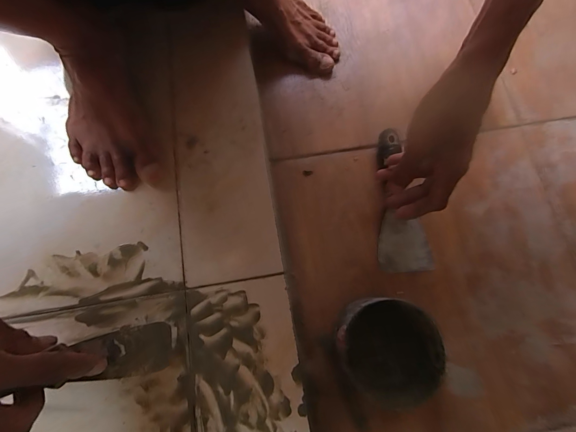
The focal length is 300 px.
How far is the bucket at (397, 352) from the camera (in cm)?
34.9
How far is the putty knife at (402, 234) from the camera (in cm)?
42.5
